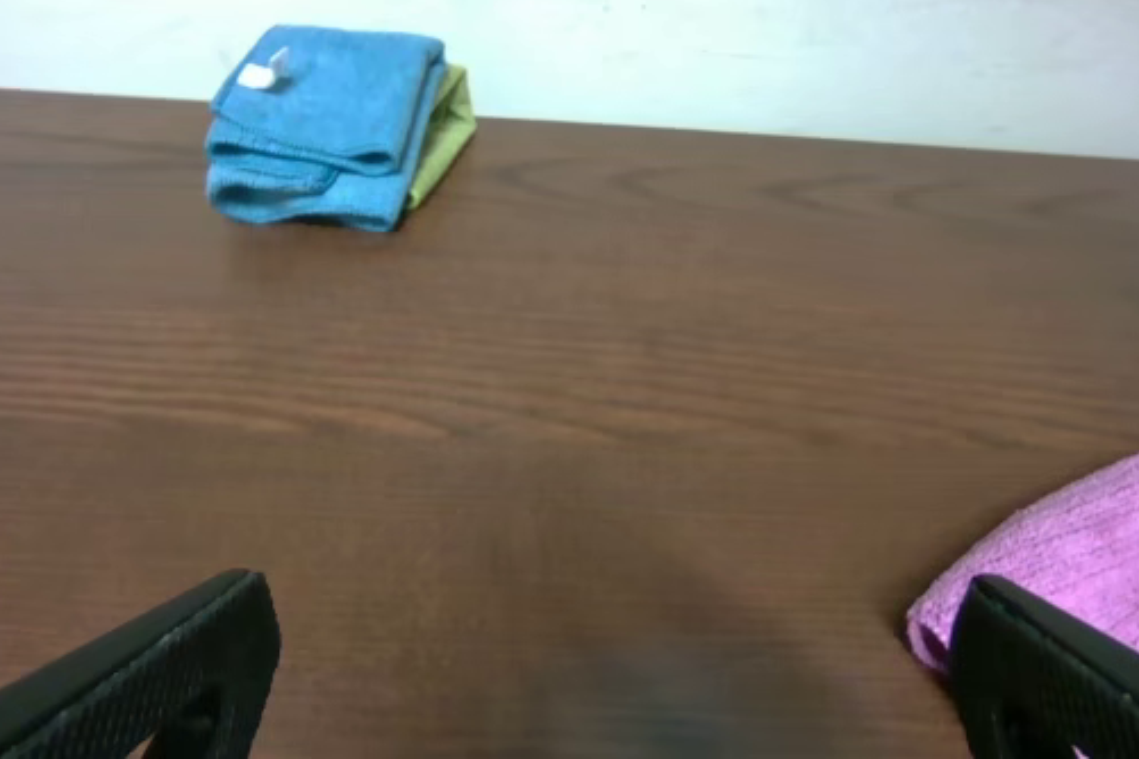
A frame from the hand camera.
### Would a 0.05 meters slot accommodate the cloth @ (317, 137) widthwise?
No

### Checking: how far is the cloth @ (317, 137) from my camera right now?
Approx. 0.434 meters

